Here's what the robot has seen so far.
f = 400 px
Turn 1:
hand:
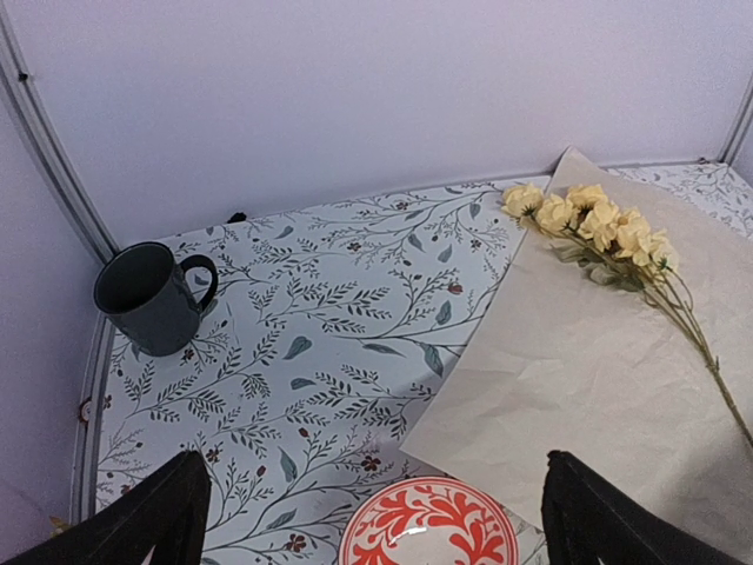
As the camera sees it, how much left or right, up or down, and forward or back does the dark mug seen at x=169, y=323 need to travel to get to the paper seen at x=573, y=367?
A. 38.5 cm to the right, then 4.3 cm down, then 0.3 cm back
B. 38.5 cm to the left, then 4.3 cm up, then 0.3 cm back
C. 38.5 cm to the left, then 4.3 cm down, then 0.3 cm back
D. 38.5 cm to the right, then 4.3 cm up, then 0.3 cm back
A. 38.5 cm to the right, then 4.3 cm down, then 0.3 cm back
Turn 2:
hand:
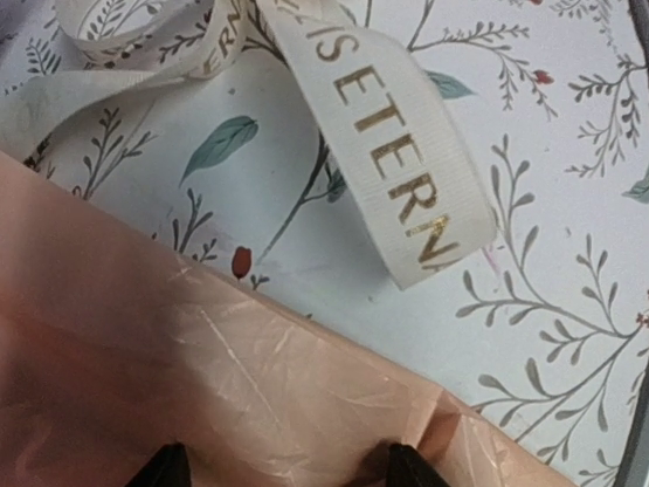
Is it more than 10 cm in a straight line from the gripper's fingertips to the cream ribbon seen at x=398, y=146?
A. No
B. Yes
A. No
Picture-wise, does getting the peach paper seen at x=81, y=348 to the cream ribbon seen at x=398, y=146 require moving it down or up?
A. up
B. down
A. up
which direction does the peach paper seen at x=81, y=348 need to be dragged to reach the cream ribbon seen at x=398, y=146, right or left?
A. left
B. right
B. right
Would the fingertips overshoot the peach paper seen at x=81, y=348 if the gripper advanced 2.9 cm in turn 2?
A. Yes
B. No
A. Yes
